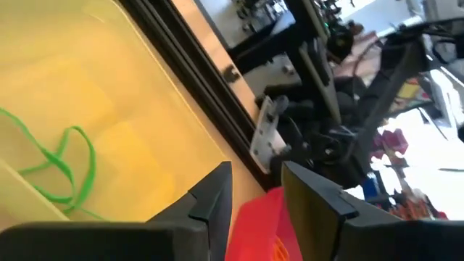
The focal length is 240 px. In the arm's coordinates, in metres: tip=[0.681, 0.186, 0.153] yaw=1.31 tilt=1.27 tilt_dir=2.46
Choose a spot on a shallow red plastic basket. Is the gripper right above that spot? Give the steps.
Shallow red plastic basket: at (263, 238)
Spot straight below the gripper: (98, 231)
Error right in the picture ~ 0.147 m
Error up in the picture ~ 0.020 m (as if seen from straight overhead; perspective puts the point's pixel below the landing spot)
Picture right, in the arm's axes = (cos(yaw), sin(yaw)) = (cos(1.31), sin(1.31)) = (0.258, 0.966)
Picture up, in the arm's axes = (-sin(yaw), cos(yaw)) = (-0.966, 0.258)
Move = error right * picture right + error up * picture up = 0.147 * (0.258, 0.966) + 0.020 * (-0.966, 0.258) = (0.019, 0.147) m
Goal = tip + move = (0.681, 0.186) + (0.019, 0.147) = (0.700, 0.333) m
Length of the move = sqrt(0.019**2 + 0.147**2) = 0.148 m
Lined up (within 0.02 m)? 0.148 >= 0.02, so no
